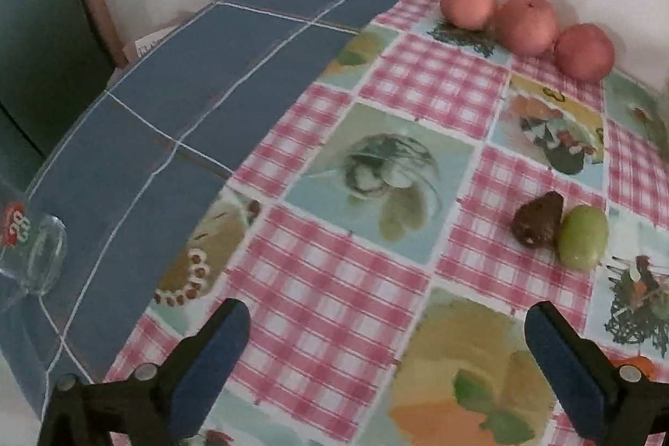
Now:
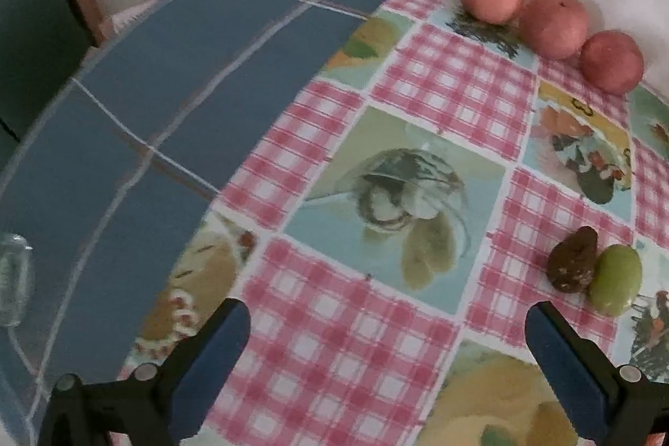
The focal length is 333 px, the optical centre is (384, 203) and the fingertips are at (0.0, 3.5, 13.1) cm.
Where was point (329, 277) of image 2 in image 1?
[319, 233]
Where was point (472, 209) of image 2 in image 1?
[443, 180]
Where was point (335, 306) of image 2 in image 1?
[323, 257]
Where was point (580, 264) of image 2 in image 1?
[540, 218]
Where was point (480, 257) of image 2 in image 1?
[450, 218]
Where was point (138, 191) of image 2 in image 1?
[164, 175]
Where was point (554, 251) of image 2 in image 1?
[518, 212]
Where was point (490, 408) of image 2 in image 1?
[462, 353]
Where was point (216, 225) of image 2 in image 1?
[229, 197]
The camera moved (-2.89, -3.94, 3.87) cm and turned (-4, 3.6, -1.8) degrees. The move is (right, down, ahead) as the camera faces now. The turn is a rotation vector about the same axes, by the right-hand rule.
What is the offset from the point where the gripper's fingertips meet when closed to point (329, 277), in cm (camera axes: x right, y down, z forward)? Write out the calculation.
In image 1: (319, 233)
Lens distortion: small
Corrected for the turn = (319, 233) rotated by (4, -3.6, 1.8) degrees = (297, 208)
Disparity in y = 208 - 277 = -69 px
Pixels from centre = 208 - 203 = 5 px
Depth = (focal length * move down - pixels from centre * move ahead) / disparity = (333 * (-3.94) - 5 * 3.87) / (-69) = (-1312.02 - 19.35) / (-69) = -1331.37 / (-69) = 19.3 cm
Right of the camera = (x - centre x) * depth / focal length = (329 - 384) * 19.3 / 333 = -3.2 cm
Down from the camera = (y - centre y) * depth / focal length = (277 - 203) * 19.3 / 333 = 4.3 cm
From the fingertips = (right, down, depth) - fingertips = (-3.2, 4.3, 19.3) - (0.0, 3.5, 13.1) = (-3.2, 0.8, 6.2) cm
Between the fingers? no
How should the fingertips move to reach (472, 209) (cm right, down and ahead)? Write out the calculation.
In image 1: (443, 180)
Lens distortion: small
Corrected for the turn = (443, 180) rotated by (4, -3.6, 1.8) degrees = (423, 158)
Disparity in y = 158 - 209 = -51 px
Pixels from centre = 158 - 203 = -45 px
Depth = (focal length * move down - pixels from centre * move ahead) / disparity = (333 * (-3.94) - (-45) * 3.87) / (-51) = (-1312.02 - (-174.15)) / (-51) = -1137.87 / (-51) = 22.3 cm
Right of the camera ≈ 6.1 cm
Down from the camera ≈ 0.4 cm
From the fingertips = (right, down, depth) - fingertips = (6.1, 0.4, 22.3) - (0.0, 3.5, 13.1) = (6.1, -3.1, 9.2) cm
Between the fingers? no
